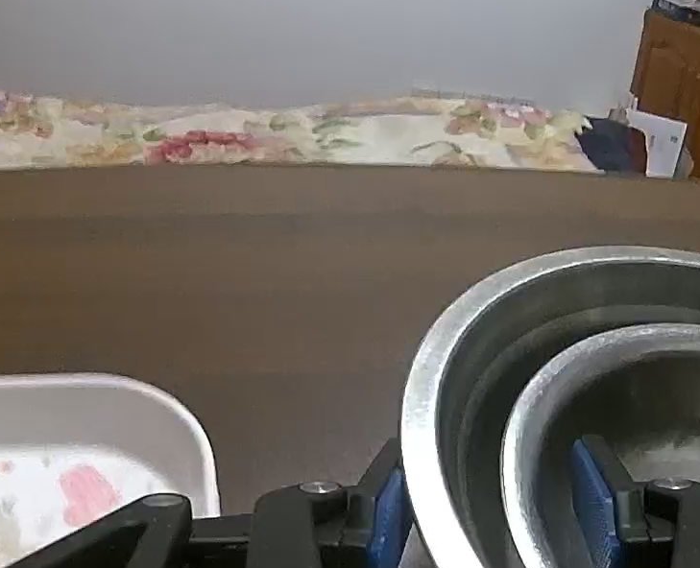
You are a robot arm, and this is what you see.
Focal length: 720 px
(1) The spot at pixel [296, 501] vs the spot at pixel [6, 513]: is the first one nearer the camera? (yes/no)
Solution: yes
(2) Which has the larger distance to the camera, the spot at pixel [42, 248] or the spot at pixel [290, 427]? Answer in a sentence.
Solution: In this photo, of the spot at pixel [42, 248] and the spot at pixel [290, 427], the more distant one is the spot at pixel [42, 248].
(3) What is the direct line distance between the spot at pixel [296, 501] and the spot at pixel [42, 248]? Answer in a sentence.
Solution: The spot at pixel [296, 501] and the spot at pixel [42, 248] sit about 29.0 centimeters from each other.
